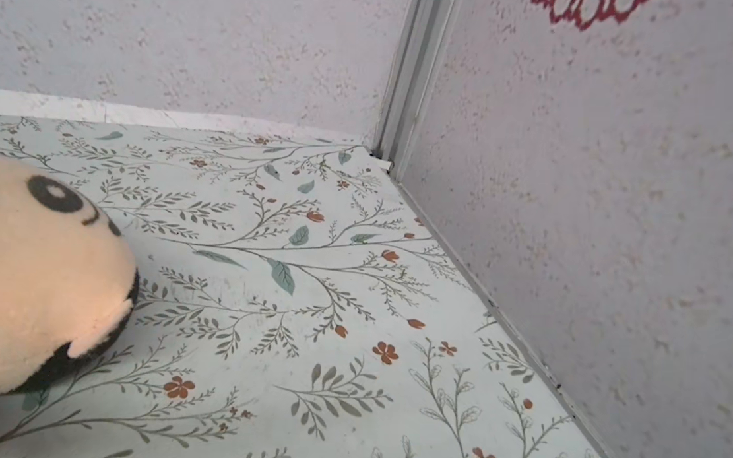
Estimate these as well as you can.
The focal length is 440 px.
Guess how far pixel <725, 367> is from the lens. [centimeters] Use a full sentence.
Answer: Pixel <725, 367> sits 28.3 centimeters from the camera.
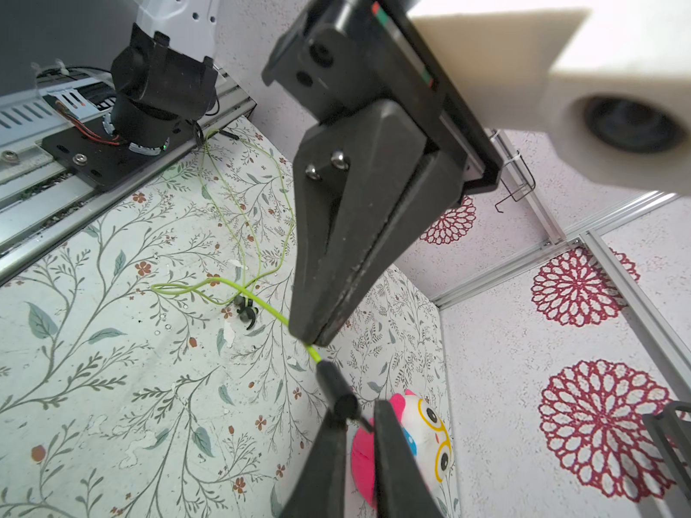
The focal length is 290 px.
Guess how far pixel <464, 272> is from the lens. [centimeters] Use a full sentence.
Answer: Pixel <464, 272> sits 83.0 centimeters from the camera.
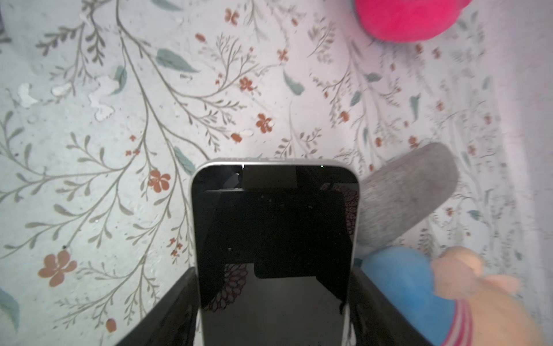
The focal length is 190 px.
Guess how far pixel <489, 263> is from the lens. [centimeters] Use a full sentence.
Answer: Pixel <489, 263> sits 29.9 centimeters from the camera.
